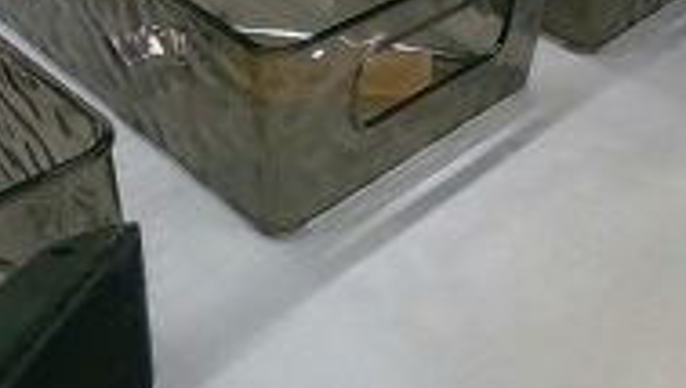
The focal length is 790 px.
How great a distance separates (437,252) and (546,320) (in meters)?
0.045

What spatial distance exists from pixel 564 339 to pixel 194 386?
11.5 cm

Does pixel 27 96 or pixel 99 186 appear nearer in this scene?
pixel 99 186

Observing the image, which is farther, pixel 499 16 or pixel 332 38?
pixel 499 16

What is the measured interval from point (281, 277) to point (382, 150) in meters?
0.061

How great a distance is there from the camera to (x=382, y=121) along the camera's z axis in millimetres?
278

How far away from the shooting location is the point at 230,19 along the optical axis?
0.375 m

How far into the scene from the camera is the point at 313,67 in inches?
9.30

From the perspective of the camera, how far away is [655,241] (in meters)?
0.280

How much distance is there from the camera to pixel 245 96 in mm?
241

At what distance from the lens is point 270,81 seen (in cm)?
23.0

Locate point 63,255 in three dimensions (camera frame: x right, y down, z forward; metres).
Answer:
(-0.030, 0.007, 0.087)

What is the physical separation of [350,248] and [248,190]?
40 mm

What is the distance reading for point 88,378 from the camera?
0.079 meters

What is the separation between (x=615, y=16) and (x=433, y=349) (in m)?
0.206

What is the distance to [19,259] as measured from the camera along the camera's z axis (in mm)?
190

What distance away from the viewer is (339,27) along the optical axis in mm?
236

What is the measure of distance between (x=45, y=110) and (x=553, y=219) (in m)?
0.176

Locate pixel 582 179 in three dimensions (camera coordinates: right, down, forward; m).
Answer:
(0.094, -0.006, 0.304)

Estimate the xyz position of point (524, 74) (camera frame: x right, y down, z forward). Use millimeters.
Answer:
(80, -52, 341)

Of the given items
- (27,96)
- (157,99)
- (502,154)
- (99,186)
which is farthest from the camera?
(502,154)

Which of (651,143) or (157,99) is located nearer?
(157,99)

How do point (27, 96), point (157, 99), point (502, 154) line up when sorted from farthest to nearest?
point (502, 154)
point (157, 99)
point (27, 96)
